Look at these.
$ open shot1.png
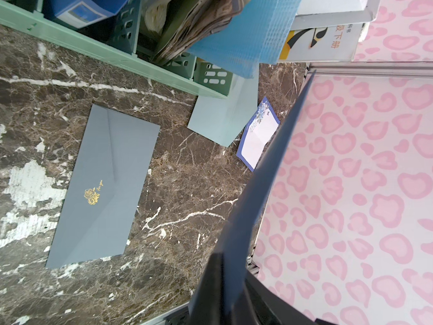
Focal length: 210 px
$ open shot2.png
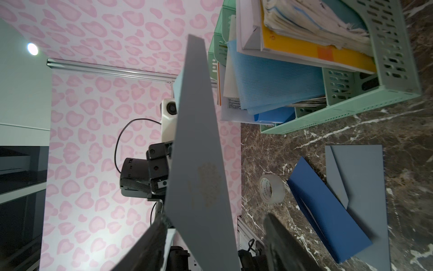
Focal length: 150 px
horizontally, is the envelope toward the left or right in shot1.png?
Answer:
left
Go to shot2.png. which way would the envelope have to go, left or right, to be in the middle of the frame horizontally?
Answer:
left
